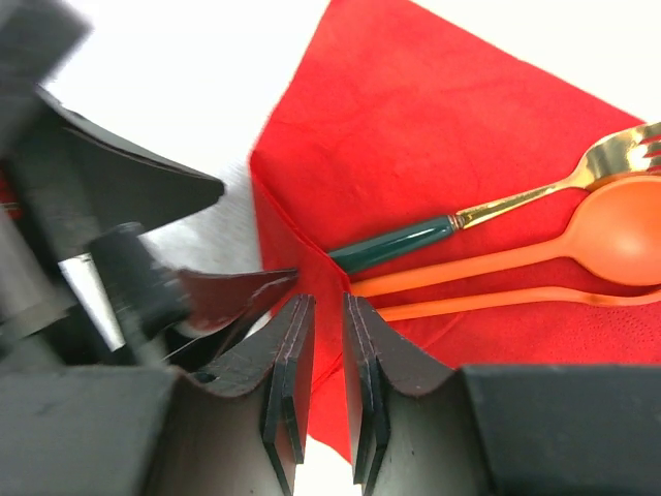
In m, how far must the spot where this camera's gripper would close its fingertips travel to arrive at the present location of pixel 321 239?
0.054

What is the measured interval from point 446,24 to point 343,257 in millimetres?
111

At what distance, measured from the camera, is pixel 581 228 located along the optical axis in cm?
16.4

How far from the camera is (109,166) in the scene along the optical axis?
0.472 feet

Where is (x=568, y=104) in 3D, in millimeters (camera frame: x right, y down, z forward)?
(97, -57, 163)

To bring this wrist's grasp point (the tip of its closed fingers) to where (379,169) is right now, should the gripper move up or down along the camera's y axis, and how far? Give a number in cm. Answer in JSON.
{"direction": "up", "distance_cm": 5.4}

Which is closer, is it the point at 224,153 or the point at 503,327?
the point at 503,327

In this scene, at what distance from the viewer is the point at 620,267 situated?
161 millimetres

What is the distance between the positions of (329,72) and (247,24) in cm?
5.0

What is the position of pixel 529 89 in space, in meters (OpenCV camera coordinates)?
(0.083, -0.065, 0.166)

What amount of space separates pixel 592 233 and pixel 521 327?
49 mm

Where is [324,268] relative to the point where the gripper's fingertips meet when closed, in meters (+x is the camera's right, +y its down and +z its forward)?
(0.001, -0.009, 0.042)

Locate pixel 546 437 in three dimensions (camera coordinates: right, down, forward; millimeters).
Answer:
(16, 14, 30)

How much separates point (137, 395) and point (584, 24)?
0.200 metres

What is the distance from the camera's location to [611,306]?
0.167 meters

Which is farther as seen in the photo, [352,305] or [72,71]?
[72,71]

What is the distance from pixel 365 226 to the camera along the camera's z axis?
0.192 meters

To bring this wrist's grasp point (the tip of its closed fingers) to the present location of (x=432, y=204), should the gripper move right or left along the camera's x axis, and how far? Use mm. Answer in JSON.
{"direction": "right", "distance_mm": 49}

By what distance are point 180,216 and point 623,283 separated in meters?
0.193

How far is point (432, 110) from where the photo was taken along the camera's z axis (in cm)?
17.8

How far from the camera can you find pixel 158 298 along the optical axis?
74mm

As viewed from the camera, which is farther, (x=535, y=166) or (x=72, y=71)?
(x=72, y=71)

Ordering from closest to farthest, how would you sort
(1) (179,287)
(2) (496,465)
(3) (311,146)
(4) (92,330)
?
1. (2) (496,465)
2. (1) (179,287)
3. (4) (92,330)
4. (3) (311,146)

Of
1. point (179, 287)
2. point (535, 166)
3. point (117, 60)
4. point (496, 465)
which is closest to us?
point (496, 465)

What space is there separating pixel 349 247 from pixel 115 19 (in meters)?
0.178

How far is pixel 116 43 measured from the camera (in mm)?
219

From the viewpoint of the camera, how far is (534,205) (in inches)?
6.73
